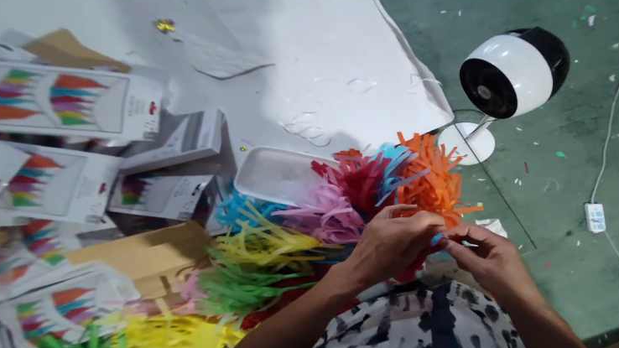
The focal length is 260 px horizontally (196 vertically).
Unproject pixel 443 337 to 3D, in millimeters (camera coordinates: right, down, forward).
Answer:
(152, 258, 257)

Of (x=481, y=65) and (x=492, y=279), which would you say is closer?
(x=492, y=279)

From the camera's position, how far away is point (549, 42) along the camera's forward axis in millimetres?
507

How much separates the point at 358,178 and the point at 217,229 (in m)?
0.301

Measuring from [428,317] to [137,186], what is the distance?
0.597 m

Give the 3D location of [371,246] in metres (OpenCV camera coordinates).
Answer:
(0.066, 0.106, 0.279)

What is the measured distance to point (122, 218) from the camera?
631mm

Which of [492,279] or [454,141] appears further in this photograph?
[454,141]

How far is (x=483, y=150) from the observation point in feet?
3.761

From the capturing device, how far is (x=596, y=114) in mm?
1078

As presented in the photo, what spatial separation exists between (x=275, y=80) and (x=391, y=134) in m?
0.282

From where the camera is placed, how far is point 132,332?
58.4cm

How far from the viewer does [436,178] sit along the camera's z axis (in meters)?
0.460

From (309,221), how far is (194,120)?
13.56 inches

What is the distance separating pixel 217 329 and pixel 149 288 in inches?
7.31

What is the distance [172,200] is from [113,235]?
0.424 ft

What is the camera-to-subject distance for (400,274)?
0.274 meters

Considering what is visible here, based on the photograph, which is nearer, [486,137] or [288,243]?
[288,243]

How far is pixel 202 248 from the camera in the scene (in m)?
0.569

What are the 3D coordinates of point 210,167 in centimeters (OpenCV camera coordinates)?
(-17.7, -1.2, 58.2)

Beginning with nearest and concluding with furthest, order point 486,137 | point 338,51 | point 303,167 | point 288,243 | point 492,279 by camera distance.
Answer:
point 492,279
point 288,243
point 303,167
point 338,51
point 486,137

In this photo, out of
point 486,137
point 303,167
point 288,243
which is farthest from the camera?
point 486,137

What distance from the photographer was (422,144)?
505 mm
